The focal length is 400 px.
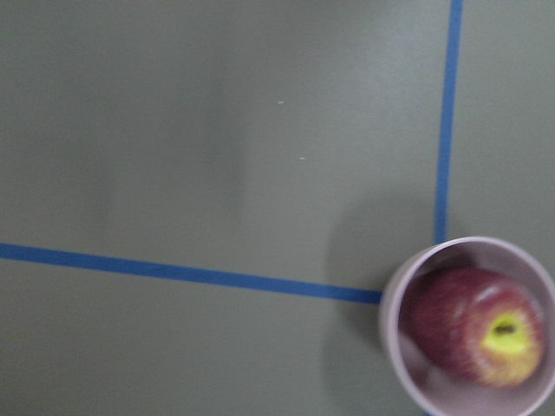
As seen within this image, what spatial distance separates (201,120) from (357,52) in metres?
0.135

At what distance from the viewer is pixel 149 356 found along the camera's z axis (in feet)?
0.947

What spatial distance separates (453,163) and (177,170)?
217mm

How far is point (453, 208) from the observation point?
32.0 centimetres

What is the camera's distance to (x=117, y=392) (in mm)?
288

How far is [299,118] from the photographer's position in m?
0.311

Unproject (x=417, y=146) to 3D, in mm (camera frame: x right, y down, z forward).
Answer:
(111, -51, 321)

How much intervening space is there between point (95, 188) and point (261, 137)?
12.7 cm

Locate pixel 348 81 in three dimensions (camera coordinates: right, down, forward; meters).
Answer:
(0.056, -0.101, 0.317)

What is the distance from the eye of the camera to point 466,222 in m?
0.319

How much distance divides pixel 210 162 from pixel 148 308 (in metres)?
0.115

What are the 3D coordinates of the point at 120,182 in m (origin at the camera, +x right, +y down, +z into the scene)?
(-0.115, -0.020, 0.295)

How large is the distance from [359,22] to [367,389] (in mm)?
287

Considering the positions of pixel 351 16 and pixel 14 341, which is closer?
pixel 14 341

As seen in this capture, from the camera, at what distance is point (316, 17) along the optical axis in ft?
1.052

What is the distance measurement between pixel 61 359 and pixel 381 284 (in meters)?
0.240

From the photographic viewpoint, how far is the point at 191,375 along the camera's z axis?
0.291 meters

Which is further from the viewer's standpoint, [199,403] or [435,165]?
[435,165]

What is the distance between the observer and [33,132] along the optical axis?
29.1cm

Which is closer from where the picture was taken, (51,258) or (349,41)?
(51,258)

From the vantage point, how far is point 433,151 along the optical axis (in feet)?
1.056
